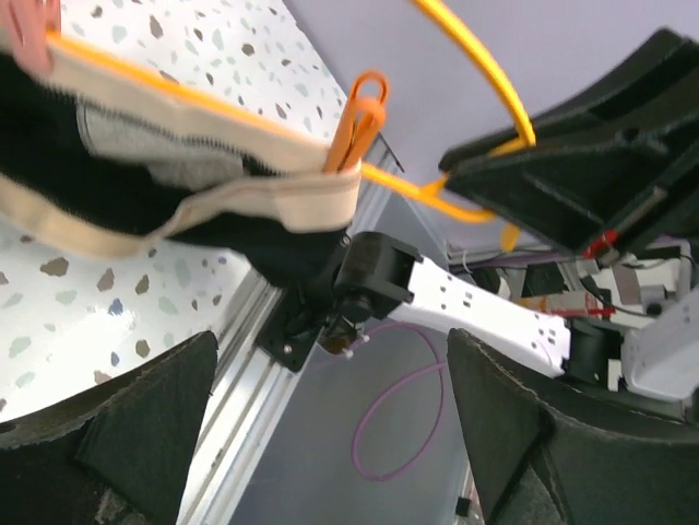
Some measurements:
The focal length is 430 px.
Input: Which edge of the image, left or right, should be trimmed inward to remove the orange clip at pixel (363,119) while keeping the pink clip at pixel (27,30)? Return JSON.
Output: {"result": "right"}
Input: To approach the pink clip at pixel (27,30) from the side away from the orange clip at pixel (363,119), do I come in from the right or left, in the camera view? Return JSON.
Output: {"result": "left"}
